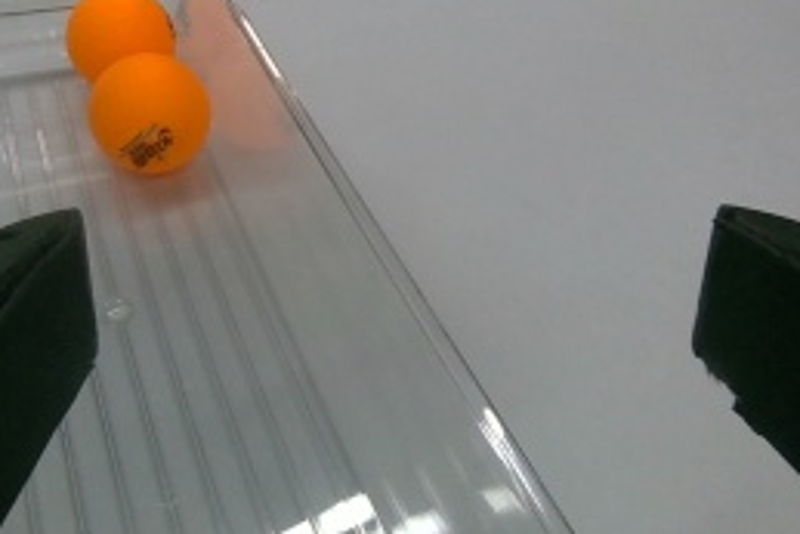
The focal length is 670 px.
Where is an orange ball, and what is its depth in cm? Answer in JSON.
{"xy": [146, 109], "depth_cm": 21.3}
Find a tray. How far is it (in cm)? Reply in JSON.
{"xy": [285, 433], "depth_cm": 18.2}
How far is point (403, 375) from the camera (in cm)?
19.8
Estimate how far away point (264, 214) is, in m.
0.23
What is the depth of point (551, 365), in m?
0.20
